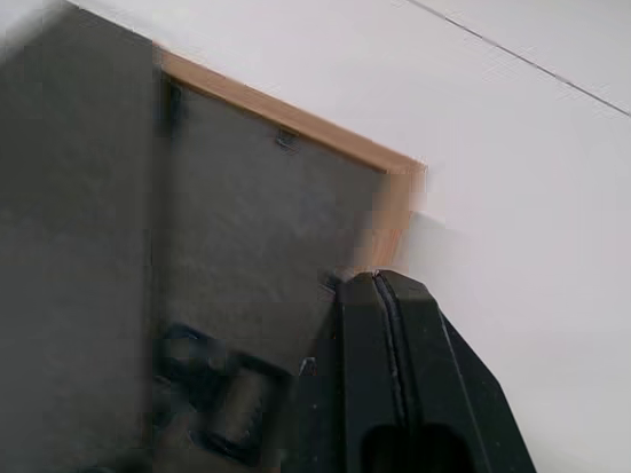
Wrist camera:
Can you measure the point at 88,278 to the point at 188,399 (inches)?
Approximately 1.5in.
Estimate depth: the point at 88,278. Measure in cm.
Approximately 11.0cm.
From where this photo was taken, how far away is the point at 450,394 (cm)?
Approximately 5.9cm.
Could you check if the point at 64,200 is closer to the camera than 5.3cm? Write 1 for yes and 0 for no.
0
